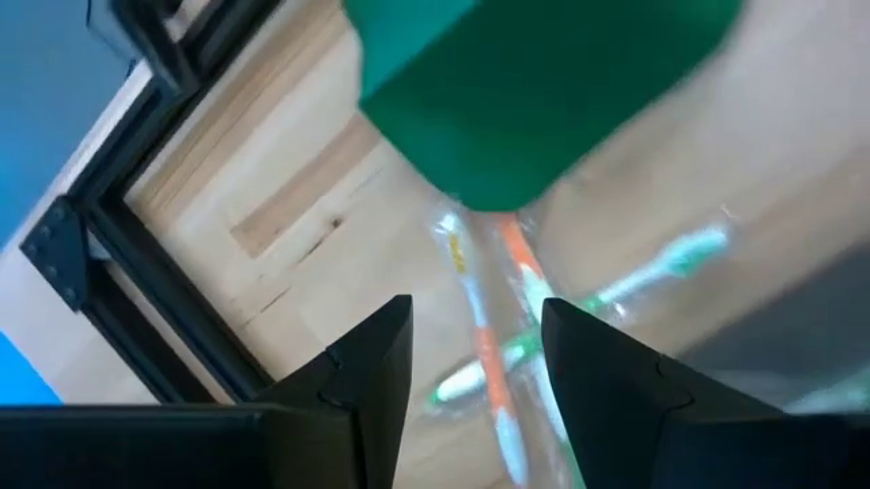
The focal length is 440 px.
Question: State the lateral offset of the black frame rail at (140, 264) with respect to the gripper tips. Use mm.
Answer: It's 211 mm left.

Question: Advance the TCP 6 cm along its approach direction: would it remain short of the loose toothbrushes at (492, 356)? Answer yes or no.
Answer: Yes.

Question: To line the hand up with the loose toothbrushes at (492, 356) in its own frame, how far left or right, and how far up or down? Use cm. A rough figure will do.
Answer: Move the gripper 2 cm right and 10 cm down.

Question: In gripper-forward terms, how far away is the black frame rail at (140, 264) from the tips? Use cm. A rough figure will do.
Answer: Around 18 cm to go.

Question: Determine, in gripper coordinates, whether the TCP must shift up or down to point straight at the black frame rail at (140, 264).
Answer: To aim directly at the black frame rail at (140, 264), the end effector must shift, in its own frame, down.

